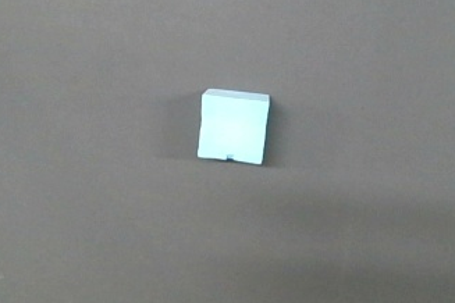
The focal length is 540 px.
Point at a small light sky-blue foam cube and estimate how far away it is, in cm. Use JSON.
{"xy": [233, 116], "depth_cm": 51.7}
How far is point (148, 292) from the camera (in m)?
0.60
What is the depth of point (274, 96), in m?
0.55
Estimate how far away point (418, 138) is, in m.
0.55
